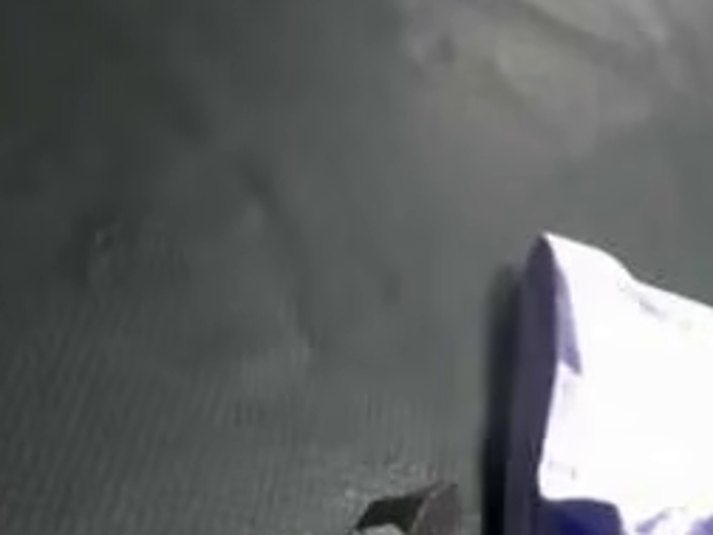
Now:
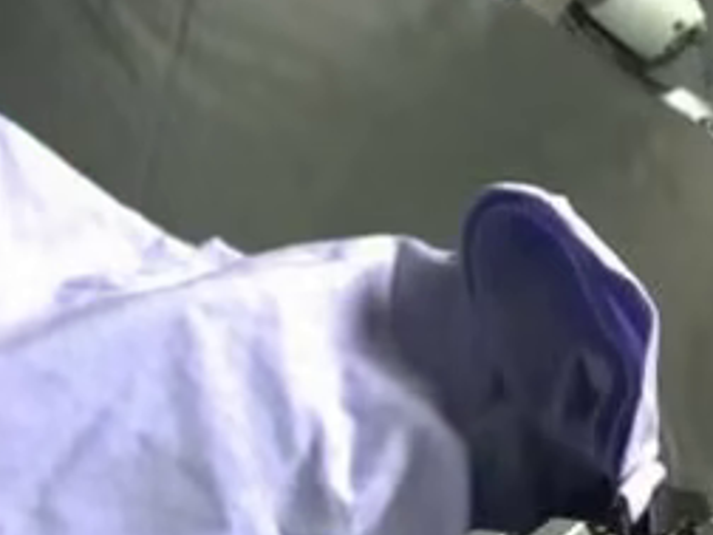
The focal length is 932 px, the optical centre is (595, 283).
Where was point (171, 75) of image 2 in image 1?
out of view
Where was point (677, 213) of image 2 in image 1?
out of view
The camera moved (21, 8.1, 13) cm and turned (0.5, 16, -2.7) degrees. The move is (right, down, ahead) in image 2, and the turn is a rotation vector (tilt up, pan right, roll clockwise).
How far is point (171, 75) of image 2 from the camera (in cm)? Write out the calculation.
Match in image 1: out of view, so can't triangulate
Depth by eye ≈ 33.8 cm
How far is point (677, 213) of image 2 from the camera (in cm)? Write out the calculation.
Match in image 1: out of view, so can't triangulate
Depth by eye ≈ 57.1 cm
